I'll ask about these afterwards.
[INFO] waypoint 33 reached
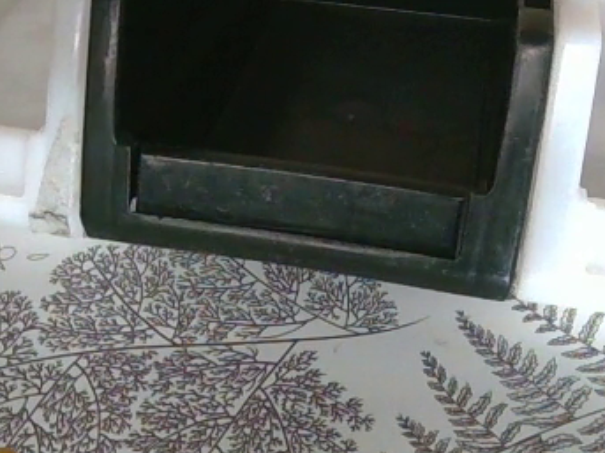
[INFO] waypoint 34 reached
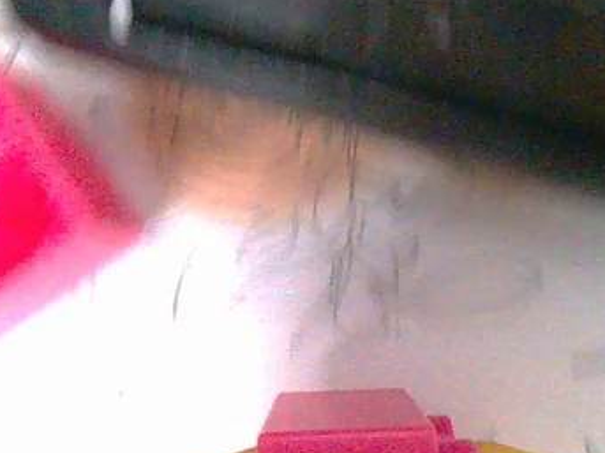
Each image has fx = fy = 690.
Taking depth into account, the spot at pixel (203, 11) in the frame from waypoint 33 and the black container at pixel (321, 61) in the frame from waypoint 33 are 6.7 centimetres apart.
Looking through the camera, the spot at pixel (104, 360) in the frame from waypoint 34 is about 11.6 centimetres away.
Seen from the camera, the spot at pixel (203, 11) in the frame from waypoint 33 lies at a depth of 23.6 centimetres.
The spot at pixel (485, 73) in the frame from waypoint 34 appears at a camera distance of 7.7 centimetres.
